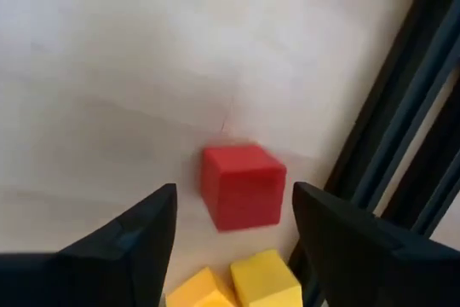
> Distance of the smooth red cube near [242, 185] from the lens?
Depth: 11.3 centimeters.
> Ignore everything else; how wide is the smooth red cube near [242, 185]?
The smooth red cube near [242, 185]: about 4.0 centimeters.
